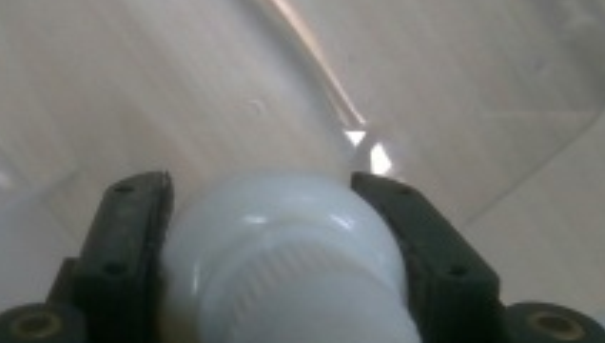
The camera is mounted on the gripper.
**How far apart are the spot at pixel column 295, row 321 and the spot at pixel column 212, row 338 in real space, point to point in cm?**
Close to 1.2 cm.

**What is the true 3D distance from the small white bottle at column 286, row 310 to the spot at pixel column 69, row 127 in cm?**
Approximately 14.1 cm.

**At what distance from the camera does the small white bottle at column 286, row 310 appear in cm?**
Around 6.5 cm.

